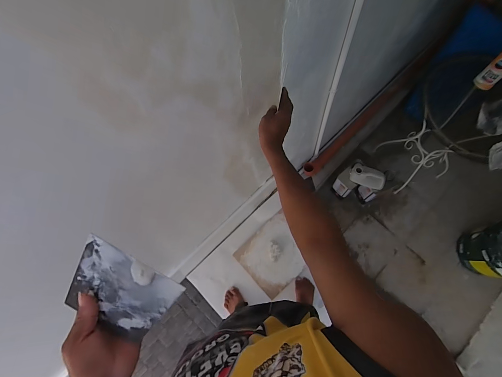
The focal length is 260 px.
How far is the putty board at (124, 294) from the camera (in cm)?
35.2
